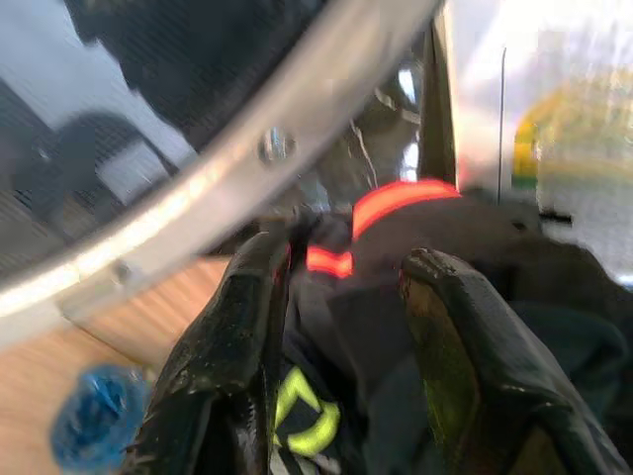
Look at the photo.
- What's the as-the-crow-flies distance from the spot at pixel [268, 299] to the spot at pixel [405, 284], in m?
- 0.041 meters
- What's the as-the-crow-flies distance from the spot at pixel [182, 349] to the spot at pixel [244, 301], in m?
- 0.012 meters
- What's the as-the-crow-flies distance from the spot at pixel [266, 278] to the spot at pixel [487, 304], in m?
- 0.039 meters
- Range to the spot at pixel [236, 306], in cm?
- 6.7 centimeters
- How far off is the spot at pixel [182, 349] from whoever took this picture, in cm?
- 6.3 centimeters
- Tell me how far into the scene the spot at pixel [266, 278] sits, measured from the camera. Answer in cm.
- 7.3 centimeters
